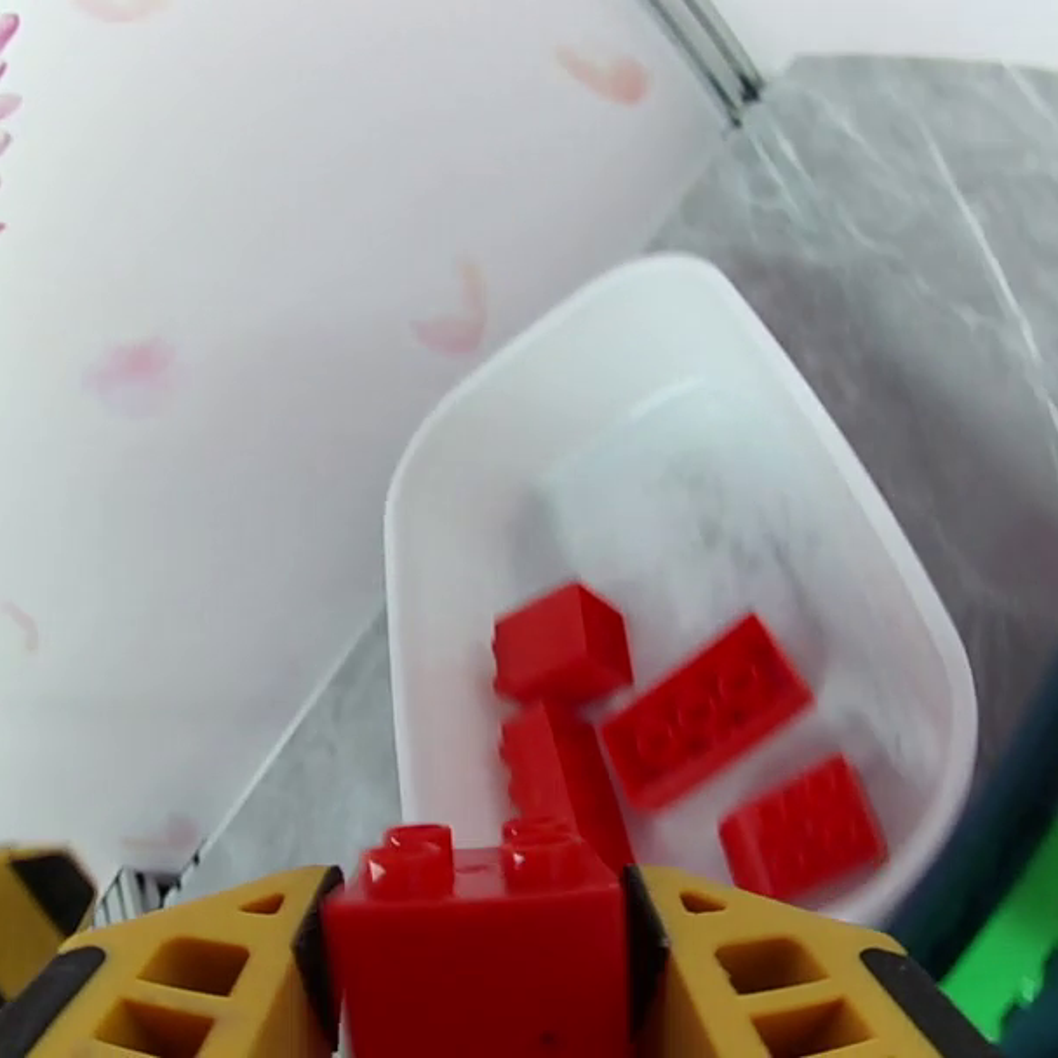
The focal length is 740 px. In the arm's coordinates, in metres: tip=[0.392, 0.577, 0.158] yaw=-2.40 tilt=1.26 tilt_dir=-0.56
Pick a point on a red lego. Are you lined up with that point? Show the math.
Red lego: pixel (475, 914)
Spot straight below the gripper: (489, 899)
Error right in the image: about 0.010 m
Error up in the image: about -0.005 m
Image right, in the arm's axes = (cos(yaw), sin(yaw)) = (cos(-2.40), sin(-2.40)) = (-0.737, -0.675)
Image up, in the arm's axes = (-sin(yaw), cos(yaw)) = (0.675, -0.737)
Move = error right * image right + error up * image up = 0.010 * (-0.737, -0.675) + (-0.005) * (0.675, -0.737) = (-0.011, -0.003) m
New position = tip + move = (0.392, 0.577) + (-0.011, -0.003) = (0.381, 0.574) m
Distance to move = sqrt((-0.011)^2 + (-0.003)^2) = 0.011 m
Lined up (within 0.02 m)? 0.011 < 0.02, so yes
